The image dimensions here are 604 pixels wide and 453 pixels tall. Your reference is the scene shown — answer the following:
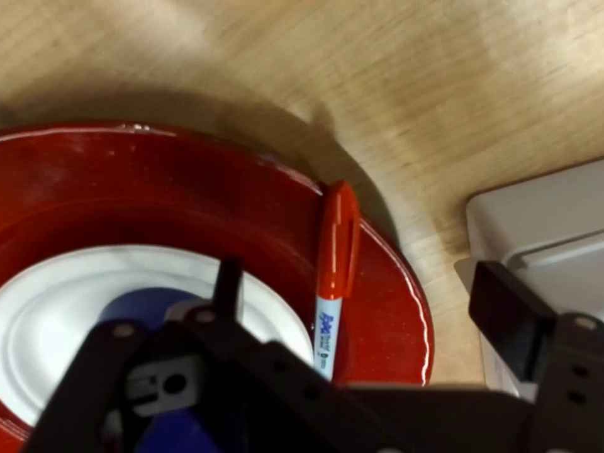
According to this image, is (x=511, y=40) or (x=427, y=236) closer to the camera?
(x=511, y=40)

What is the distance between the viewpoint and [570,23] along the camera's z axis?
155mm

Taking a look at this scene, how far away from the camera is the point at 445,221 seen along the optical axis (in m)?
0.197

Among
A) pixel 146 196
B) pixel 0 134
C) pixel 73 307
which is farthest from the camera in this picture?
pixel 73 307

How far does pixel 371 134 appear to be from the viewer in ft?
0.564

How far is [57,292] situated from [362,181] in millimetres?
131

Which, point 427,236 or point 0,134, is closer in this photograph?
point 0,134

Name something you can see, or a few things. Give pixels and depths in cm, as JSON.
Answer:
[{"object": "red plate", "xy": [61, 169], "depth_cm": 14.8}, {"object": "marker", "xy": [333, 277], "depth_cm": 17.3}]

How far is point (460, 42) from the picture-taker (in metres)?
0.155

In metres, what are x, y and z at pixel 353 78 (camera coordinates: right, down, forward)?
(0.018, -0.051, 0.159)

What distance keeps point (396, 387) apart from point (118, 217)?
119 mm

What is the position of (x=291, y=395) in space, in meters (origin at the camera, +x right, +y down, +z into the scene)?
(-0.002, 0.031, 0.083)

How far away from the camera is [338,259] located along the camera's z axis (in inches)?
6.62

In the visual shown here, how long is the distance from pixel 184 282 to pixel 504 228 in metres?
0.125

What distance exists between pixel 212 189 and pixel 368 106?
63 mm

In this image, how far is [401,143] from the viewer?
175 mm

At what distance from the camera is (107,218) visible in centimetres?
16.8

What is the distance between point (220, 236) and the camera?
0.576 ft
